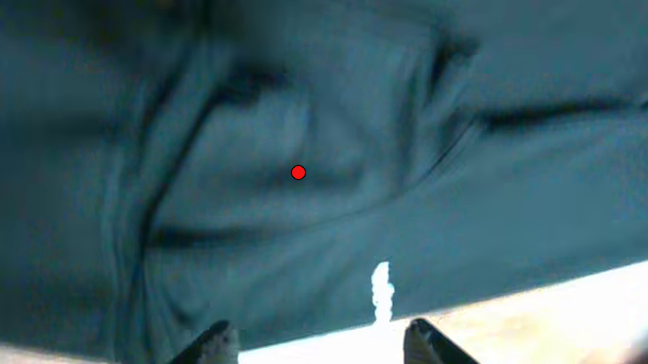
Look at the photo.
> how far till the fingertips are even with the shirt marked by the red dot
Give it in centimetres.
That'd be 12.5 centimeters.
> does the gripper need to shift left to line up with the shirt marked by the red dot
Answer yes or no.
Yes
